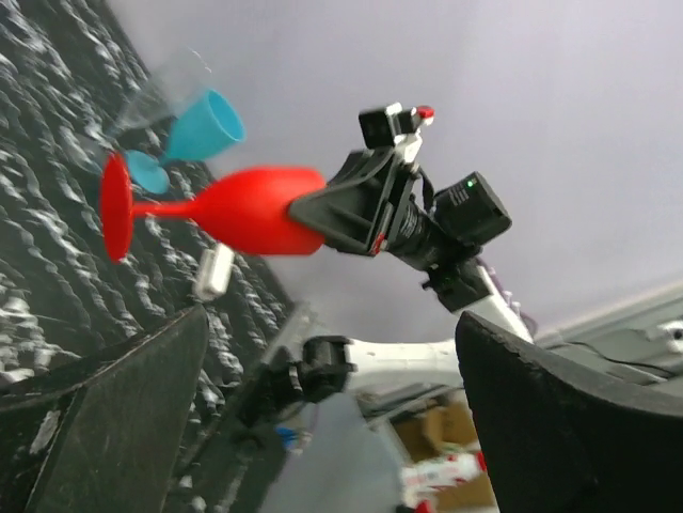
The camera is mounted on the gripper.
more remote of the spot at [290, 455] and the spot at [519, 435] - The spot at [290, 455]
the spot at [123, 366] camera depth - 91 mm
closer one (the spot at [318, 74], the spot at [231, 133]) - The spot at [231, 133]
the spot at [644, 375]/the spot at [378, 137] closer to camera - The spot at [378, 137]
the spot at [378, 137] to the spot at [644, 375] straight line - 570 mm
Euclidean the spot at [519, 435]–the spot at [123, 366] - 91 mm
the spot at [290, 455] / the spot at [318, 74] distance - 668 mm
